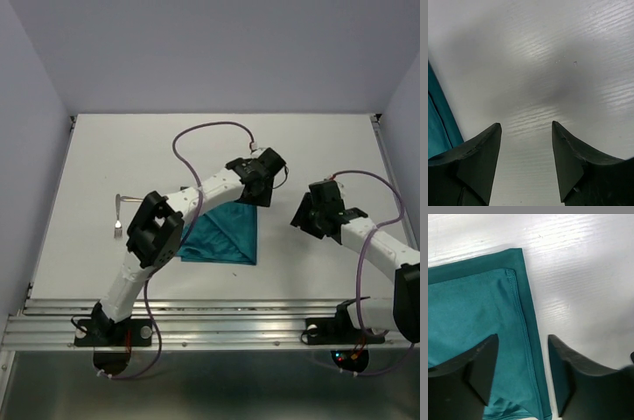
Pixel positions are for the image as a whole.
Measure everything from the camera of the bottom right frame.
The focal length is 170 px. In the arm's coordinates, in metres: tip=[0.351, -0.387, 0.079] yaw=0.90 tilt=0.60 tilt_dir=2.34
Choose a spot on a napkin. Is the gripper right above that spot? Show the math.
Napkin: at (455, 312)
Where the gripper would land: (520, 318)
Gap right in the picture ≈ -0.076 m
Gap up in the picture ≈ 0.010 m
Picture right, in the arm's axes = (cos(yaw), sin(yaw)) = (cos(0.90), sin(0.90)) = (0.622, 0.783)
Picture up, in the arm's axes = (-sin(yaw), cos(yaw)) = (-0.783, 0.622)
Move = gap right × picture right + gap up × picture up = -0.076 × (0.622, 0.783) + 0.010 × (-0.783, 0.622) = (-0.055, -0.053) m
Target = tip + move = (0.351, -0.387) + (-0.055, -0.053) = (0.296, -0.440) m
Distance to move = √((-0.055)² + (-0.053)²) = 0.076 m
Lined up (within 0.02 m)? 0.076 ≥ 0.02, so no
